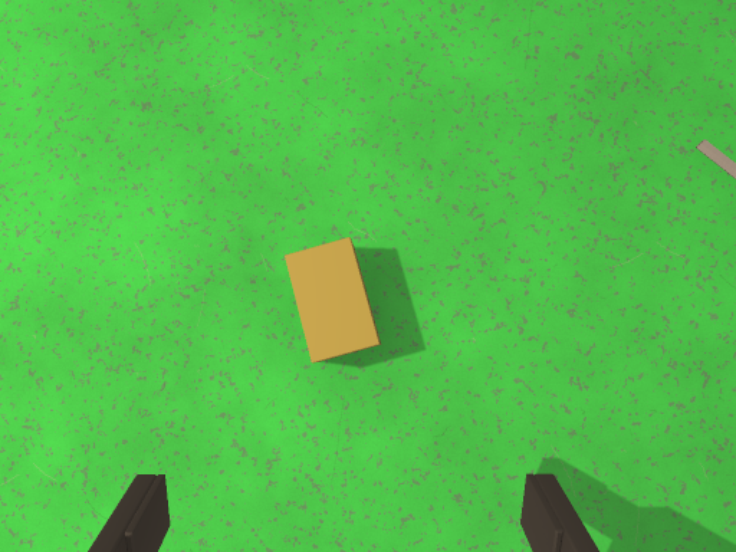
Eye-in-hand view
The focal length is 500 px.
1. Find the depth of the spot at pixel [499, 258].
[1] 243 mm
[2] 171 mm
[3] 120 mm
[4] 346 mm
1
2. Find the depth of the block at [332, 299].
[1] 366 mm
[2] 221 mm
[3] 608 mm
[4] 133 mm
2
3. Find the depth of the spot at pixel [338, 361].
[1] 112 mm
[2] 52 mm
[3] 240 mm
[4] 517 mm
3
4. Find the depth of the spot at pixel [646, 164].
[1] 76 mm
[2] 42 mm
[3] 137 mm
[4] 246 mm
4
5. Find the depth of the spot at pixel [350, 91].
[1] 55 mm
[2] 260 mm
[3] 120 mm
2
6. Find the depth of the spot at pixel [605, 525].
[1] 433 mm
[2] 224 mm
2
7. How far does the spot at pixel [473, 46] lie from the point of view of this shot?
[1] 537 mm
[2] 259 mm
2
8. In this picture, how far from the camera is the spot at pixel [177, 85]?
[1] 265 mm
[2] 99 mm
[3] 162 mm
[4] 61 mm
1
